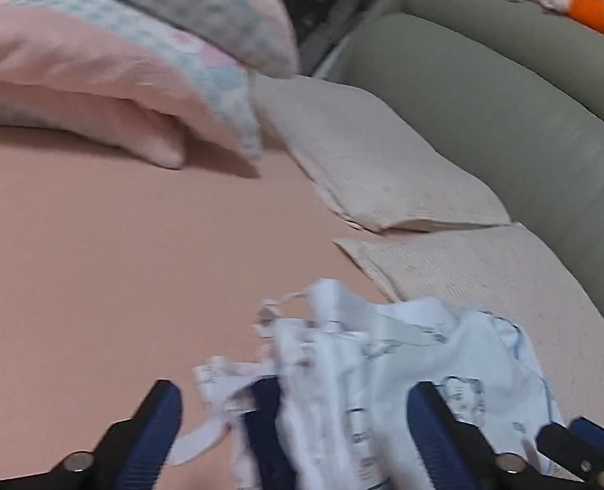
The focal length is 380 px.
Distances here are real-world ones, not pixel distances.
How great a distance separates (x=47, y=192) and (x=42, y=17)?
0.210m

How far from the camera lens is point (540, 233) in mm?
634

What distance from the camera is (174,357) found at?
0.266 metres

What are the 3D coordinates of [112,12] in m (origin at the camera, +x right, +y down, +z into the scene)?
(-0.222, -0.286, 0.350)

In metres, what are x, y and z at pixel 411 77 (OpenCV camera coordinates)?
(0.290, -0.454, 0.915)

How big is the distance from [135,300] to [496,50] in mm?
956

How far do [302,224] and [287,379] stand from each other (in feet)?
1.047

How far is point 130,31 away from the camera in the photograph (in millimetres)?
359

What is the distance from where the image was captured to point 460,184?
2.117 ft

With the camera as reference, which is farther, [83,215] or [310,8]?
[310,8]

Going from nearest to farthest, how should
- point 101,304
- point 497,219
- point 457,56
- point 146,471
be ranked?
point 146,471
point 101,304
point 497,219
point 457,56

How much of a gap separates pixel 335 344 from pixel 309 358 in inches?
0.59

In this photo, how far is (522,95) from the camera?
0.697m

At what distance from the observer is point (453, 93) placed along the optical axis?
0.824 meters

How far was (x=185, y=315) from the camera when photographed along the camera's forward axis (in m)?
0.301

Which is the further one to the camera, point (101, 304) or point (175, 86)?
point (175, 86)

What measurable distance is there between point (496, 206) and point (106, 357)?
674 mm

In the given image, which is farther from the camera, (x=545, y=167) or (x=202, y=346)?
(x=545, y=167)

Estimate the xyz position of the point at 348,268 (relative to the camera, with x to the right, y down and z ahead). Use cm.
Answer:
(5.6, 2.7, 45.5)

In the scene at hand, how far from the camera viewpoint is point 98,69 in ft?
1.145

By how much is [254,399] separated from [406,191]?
422 mm

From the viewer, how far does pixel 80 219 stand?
329 millimetres

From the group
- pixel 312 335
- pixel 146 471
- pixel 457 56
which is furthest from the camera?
pixel 457 56
